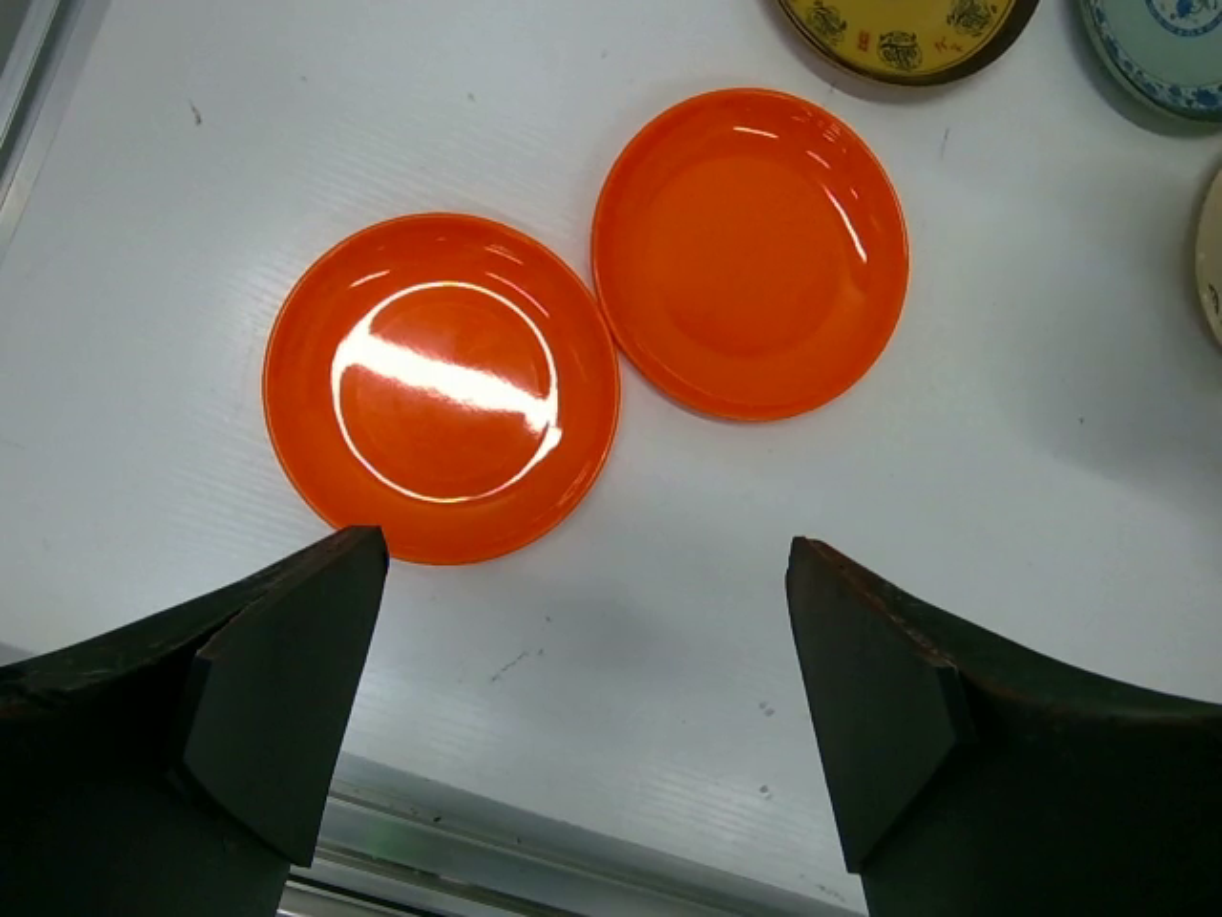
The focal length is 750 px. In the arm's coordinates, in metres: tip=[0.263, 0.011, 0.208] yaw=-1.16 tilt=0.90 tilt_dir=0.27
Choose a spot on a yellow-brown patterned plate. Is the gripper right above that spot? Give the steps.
Yellow-brown patterned plate: pixel (909, 42)
Where the gripper would land: (524, 502)
Gap right in the image ≈ 0.183 m
Gap up in the image ≈ 0.225 m
Image right, in the arm's axes = (cos(yaw), sin(yaw)) = (cos(-1.16), sin(-1.16)) = (0.399, -0.917)
Image up, in the arm's axes = (-sin(yaw), cos(yaw)) = (0.917, 0.399)
Move = gap right × image right + gap up × image up = 0.183 × (0.399, -0.917) + 0.225 × (0.917, 0.399) = (0.279, -0.078) m
Target = tip + move = (0.263, 0.011) + (0.279, -0.078) = (0.542, -0.067) m
Length of the move = √(0.279² + (-0.078)²) = 0.290 m
Lined up (within 0.02 m)? 0.290 ≥ 0.02, so no
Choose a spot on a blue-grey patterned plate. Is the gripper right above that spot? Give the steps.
Blue-grey patterned plate: pixel (1159, 46)
Where the gripper would land: (524, 502)
Gap right in the image ≈ 0.322 m
Gap up in the image ≈ 0.236 m
Image right, in the arm's axes = (cos(yaw), sin(yaw)) = (cos(-1.16), sin(-1.16)) = (0.399, -0.917)
Image up, in the arm's axes = (-sin(yaw), cos(yaw)) = (0.917, 0.399)
Move = gap right × image right + gap up × image up = 0.322 × (0.399, -0.917) + 0.236 × (0.917, 0.399) = (0.345, -0.201) m
Target = tip + move = (0.263, 0.011) + (0.345, -0.201) = (0.608, -0.190) m
Length of the move = √(0.345² + (-0.201)²) = 0.399 m
Lined up (within 0.02 m)? 0.399 ≥ 0.02, so no
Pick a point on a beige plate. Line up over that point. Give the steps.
Beige plate: pixel (1211, 214)
Where the gripper would land: (524, 502)
Gap right in the image ≈ 0.355 m
Gap up in the image ≈ 0.152 m
Image right, in the arm's axes = (cos(yaw), sin(yaw)) = (cos(-1.16), sin(-1.16)) = (0.399, -0.917)
Image up, in the arm's axes = (-sin(yaw), cos(yaw)) = (0.917, 0.399)
Move = gap right × image right + gap up × image up = 0.355 × (0.399, -0.917) + 0.152 × (0.917, 0.399) = (0.281, -0.265) m
Target = tip + move = (0.263, 0.011) + (0.281, -0.265) = (0.544, -0.254) m
Length of the move = √(0.281² + (-0.265)²) = 0.386 m
Lined up before moving (within 0.02 m)? 0.386 ≥ 0.02, so no
